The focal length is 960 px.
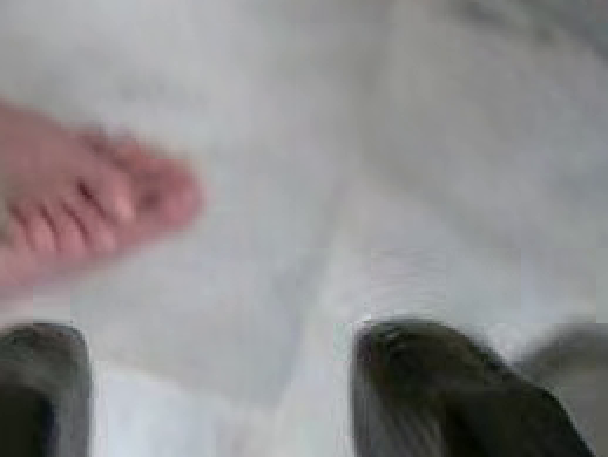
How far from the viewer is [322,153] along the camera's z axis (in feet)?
2.10

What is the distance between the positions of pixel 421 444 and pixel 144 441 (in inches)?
21.33

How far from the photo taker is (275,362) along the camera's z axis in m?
0.61

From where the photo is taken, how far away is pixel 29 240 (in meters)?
0.56

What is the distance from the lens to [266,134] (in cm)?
64.1

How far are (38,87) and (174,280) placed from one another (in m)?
0.17

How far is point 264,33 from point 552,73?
18.7cm

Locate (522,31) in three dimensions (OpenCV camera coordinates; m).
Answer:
(0.137, -0.126, 0.652)

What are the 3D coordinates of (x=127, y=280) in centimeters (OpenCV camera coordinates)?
(-11.6, 3.4, 61.8)

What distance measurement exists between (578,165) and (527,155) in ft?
0.10

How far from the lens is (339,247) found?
62.7 centimetres

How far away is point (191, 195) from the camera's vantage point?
0.62 m

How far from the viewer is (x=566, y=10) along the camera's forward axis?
654mm

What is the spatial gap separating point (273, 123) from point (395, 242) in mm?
112

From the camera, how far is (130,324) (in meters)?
0.61

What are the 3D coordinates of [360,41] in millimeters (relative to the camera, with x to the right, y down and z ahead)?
(34, -123, 652)

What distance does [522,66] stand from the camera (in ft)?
2.13

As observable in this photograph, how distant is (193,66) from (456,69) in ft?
0.56
